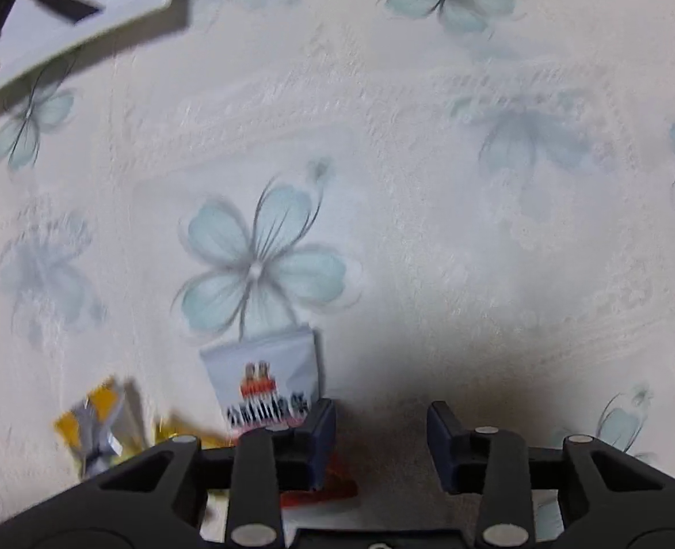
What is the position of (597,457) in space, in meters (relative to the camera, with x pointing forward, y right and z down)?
(0.073, 0.055, 0.038)

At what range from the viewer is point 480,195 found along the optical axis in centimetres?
17.6

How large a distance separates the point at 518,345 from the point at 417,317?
4.6 centimetres

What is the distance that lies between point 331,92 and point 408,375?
0.131 meters

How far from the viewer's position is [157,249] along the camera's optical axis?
182 mm

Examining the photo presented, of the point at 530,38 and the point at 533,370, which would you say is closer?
the point at 533,370

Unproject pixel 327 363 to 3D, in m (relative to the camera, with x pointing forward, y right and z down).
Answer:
(0.171, -0.004, 0.036)

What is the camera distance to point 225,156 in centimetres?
18.5

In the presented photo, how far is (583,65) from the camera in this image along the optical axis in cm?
18.3

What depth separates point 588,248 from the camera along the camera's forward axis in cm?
17.0

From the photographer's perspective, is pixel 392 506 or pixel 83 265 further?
pixel 83 265

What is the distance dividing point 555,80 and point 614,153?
0.048 metres

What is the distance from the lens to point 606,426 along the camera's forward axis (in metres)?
0.159

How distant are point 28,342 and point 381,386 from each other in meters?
0.183

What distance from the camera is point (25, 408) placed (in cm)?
17.6

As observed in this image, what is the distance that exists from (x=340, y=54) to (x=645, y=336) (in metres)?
0.200

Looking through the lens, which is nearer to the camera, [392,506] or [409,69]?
[392,506]

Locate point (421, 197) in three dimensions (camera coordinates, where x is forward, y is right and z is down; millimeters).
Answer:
(178, 35, -33)

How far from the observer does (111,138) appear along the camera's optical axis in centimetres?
19.1

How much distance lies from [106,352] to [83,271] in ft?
0.135

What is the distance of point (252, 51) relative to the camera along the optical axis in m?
0.192
